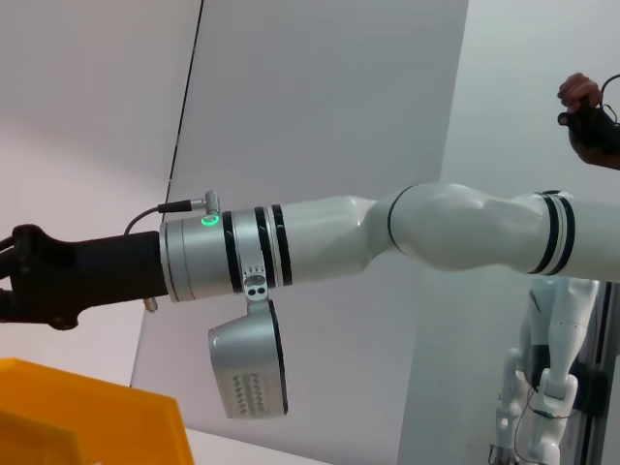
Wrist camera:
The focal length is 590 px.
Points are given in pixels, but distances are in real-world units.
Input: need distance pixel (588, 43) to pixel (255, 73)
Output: approx 2.00 meters
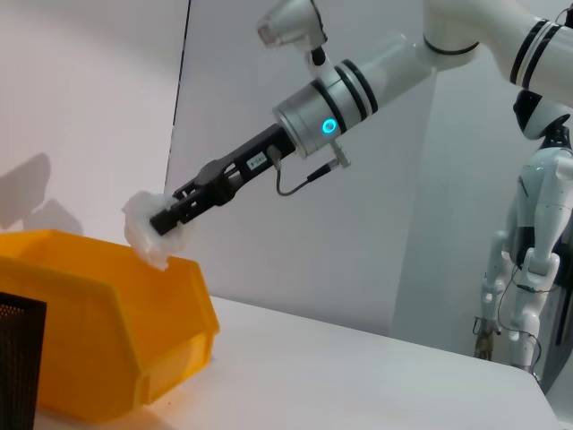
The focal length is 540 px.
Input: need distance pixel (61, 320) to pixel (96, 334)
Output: approx 0.03 meters
